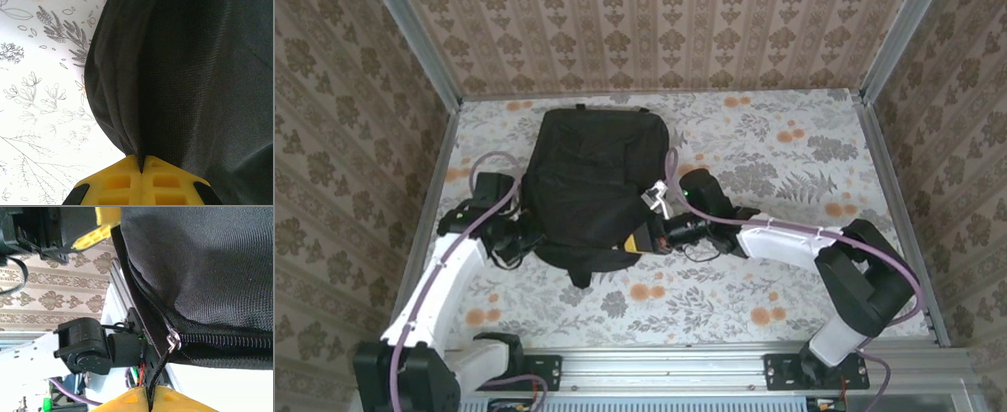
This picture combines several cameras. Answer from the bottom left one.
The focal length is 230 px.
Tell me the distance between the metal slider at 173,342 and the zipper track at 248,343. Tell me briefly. Just about 4.1 cm.
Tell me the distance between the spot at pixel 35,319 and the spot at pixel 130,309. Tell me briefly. Just about 36.3 cm.
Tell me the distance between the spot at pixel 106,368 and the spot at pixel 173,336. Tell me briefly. Just about 26.6 cm.
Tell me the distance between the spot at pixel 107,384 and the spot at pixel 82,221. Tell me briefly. Just about 54.0 cm.
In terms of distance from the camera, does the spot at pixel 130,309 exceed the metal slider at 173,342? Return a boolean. true
